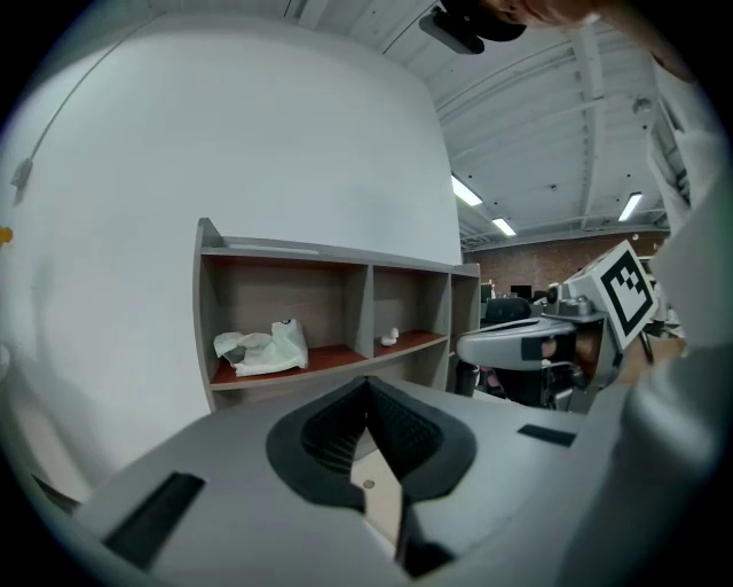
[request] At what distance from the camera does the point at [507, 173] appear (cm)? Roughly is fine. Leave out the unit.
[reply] 184
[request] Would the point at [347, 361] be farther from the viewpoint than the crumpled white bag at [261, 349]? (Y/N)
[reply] Y.
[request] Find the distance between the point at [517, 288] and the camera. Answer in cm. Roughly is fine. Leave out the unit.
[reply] 393
